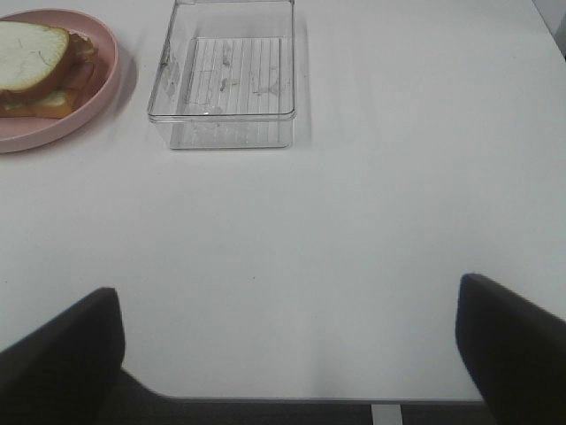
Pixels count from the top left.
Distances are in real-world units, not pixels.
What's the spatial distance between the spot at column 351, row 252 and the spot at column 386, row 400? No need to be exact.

11 centimetres

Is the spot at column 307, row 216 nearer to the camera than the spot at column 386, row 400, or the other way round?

The spot at column 386, row 400

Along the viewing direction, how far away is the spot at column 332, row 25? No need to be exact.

54 centimetres

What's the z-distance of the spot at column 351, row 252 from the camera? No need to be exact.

36 centimetres

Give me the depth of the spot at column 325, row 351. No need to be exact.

32 centimetres

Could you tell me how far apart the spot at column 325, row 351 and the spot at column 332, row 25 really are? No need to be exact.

39 centimetres

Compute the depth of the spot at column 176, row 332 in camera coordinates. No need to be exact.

33 centimetres

